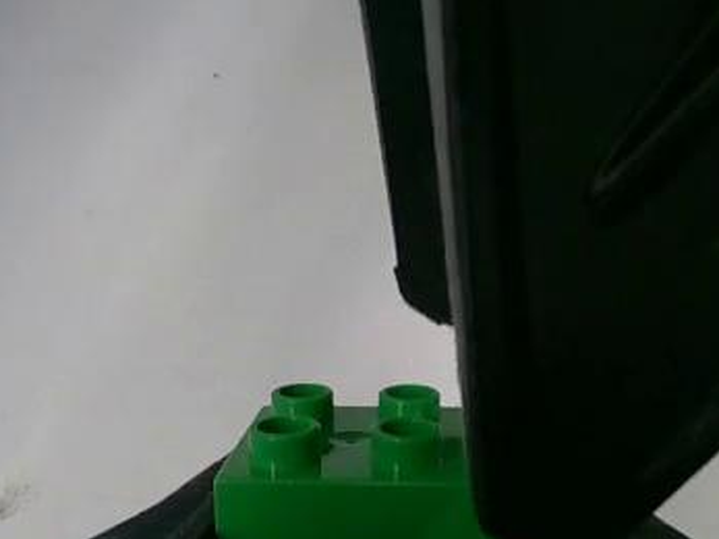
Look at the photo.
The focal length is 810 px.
Identify whichever of the point at 506,459 and the point at 141,144 lies farther from the camera.
Answer: the point at 141,144
Identify whichever of the point at 479,264 and the point at 365,301 lies farther from the camera.
Answer: the point at 365,301
Identify whichever of the point at 164,280 and the point at 5,36 lies farther from the camera.
Answer: the point at 5,36
I'd like to know the distance between the point at 365,301 and the point at 479,264.
Answer: about 293 mm
